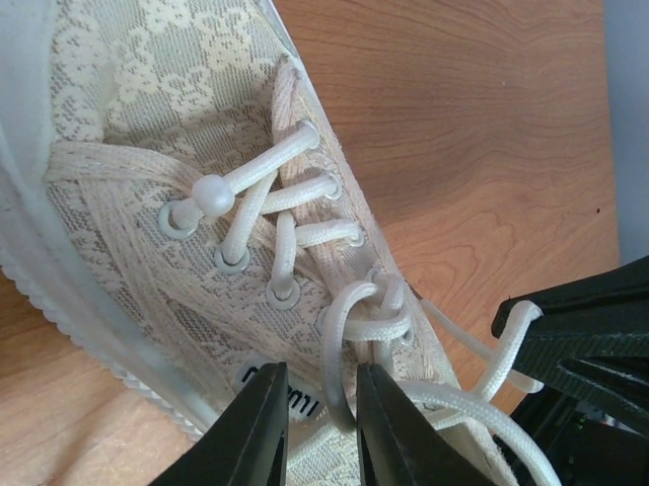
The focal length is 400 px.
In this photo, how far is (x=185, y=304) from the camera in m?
0.093

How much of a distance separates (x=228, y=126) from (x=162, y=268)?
51 millimetres

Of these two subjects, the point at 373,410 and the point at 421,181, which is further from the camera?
the point at 421,181

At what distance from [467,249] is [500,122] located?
106 millimetres

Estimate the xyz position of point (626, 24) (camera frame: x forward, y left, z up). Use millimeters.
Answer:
(494, -383, 277)

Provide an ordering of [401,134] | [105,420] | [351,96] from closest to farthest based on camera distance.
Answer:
1. [105,420]
2. [351,96]
3. [401,134]

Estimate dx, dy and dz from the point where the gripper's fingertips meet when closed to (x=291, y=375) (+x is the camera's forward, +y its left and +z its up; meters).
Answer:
(0.005, 0.008, 0.001)

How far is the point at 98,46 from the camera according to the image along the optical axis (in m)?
0.082

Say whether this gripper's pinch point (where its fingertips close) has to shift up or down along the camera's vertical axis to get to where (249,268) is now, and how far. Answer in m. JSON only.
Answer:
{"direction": "up", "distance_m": 0.028}

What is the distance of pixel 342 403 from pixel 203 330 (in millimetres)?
37

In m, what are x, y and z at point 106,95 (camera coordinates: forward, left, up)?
(0.088, 0.048, 0.033)

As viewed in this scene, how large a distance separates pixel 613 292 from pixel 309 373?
0.288 feet

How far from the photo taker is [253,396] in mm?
75

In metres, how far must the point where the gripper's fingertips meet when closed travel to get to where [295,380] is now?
0.009

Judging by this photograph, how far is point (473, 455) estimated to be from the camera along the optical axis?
14.0 cm

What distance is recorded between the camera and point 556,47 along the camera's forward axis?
1.203ft

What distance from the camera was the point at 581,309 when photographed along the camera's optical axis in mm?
113

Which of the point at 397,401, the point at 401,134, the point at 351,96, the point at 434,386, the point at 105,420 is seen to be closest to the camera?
the point at 397,401

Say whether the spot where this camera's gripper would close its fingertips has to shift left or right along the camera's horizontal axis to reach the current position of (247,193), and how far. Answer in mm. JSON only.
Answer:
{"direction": "left", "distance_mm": 19}

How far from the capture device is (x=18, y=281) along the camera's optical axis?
3.96 inches

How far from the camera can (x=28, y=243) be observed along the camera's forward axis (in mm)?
83

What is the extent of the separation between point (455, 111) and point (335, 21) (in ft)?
0.353

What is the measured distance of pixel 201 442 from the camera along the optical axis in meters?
0.060

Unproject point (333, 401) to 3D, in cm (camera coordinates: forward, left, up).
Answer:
(9.3, -0.3, -3.7)

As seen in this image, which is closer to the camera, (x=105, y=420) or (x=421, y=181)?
(x=105, y=420)

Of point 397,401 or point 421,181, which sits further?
point 421,181

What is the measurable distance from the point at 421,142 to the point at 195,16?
16.2 centimetres
